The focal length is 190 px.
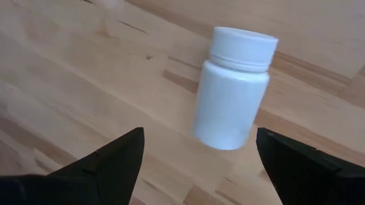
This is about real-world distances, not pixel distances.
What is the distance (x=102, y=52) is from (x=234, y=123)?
0.453 ft

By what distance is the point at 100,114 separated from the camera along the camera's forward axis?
20.7 centimetres

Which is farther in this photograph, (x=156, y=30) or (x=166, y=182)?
(x=166, y=182)

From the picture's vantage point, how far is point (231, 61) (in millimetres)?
96

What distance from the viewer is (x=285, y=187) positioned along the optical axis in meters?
0.08

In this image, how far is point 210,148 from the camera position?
6.60 inches

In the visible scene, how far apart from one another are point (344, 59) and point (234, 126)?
0.248ft

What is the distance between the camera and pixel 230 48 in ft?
0.31

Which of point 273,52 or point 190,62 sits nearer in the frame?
point 273,52

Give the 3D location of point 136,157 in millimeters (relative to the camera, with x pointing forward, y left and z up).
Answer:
(91, 24, -27)

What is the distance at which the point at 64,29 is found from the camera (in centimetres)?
17.9

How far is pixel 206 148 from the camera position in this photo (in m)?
0.17

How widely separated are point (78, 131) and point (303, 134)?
0.811 ft

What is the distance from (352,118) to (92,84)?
22.0cm

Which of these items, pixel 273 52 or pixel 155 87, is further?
pixel 155 87

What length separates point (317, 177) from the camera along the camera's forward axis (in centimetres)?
6.4

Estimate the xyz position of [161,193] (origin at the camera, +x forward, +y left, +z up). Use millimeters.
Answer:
(221, 29, -109)
